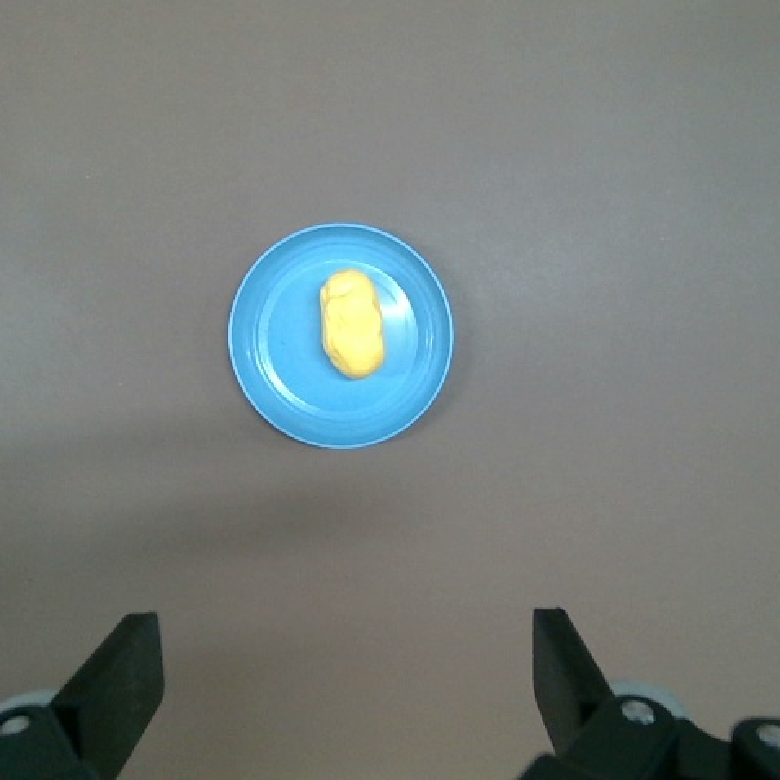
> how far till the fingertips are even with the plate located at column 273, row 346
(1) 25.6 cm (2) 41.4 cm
2
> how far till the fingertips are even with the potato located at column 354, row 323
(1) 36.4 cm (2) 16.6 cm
1
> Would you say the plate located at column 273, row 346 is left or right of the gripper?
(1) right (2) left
2
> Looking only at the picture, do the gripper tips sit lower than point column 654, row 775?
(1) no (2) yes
1
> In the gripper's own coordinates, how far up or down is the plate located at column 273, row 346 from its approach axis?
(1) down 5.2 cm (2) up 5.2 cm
2
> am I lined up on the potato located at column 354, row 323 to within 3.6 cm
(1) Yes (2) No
2
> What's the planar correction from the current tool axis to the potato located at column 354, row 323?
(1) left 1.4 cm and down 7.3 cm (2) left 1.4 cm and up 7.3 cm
2
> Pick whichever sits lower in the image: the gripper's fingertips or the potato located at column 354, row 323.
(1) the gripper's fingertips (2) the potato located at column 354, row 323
1
